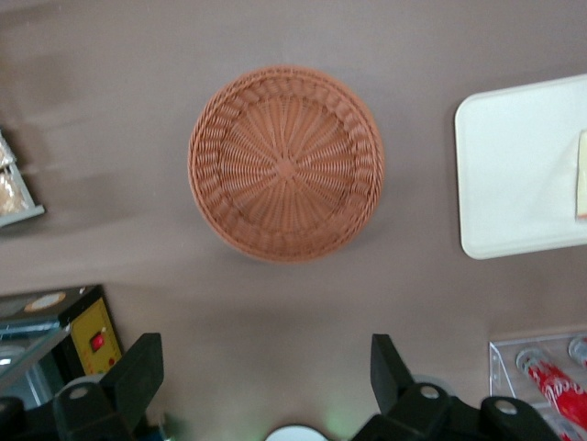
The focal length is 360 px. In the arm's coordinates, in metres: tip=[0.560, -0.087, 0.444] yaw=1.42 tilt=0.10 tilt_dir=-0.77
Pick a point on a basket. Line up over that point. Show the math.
Basket: at (286, 155)
Spot straight below the gripper: (302, 192)
Offset right in the picture: about -0.024 m
Offset up in the picture: about 0.060 m
Picture right, in the arm's axes = (cos(yaw), sin(yaw)) = (cos(1.42), sin(1.42)) = (0.150, 0.989)
Picture up, in the arm's axes = (-sin(yaw), cos(yaw)) = (-0.989, 0.150)
Move = offset right * picture right + offset up * picture up = -0.024 * (0.150, 0.989) + 0.060 * (-0.989, 0.150) = (-0.063, -0.015) m
New position = tip + move = (0.560, -0.087) + (-0.063, -0.015) = (0.497, -0.102) m
Length of the move = sqrt((-0.063)^2 + (-0.015)^2) = 0.065 m
Lined up before moving (within 0.02 m)? 0.065 >= 0.02, so no
